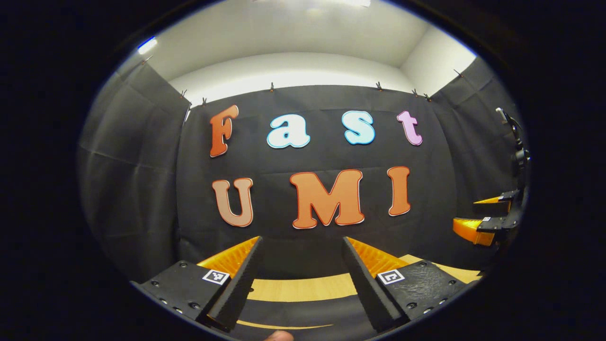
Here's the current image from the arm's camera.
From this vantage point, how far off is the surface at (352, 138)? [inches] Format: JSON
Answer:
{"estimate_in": 27.0}
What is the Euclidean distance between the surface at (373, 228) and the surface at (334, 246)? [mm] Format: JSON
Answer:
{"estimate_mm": 215}
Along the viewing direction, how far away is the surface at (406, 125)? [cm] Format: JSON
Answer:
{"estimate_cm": 64.8}
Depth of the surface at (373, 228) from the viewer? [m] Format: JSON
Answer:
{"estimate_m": 0.621}
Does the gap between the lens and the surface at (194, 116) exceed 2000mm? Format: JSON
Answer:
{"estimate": false}
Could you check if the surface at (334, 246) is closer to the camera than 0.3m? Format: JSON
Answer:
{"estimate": false}
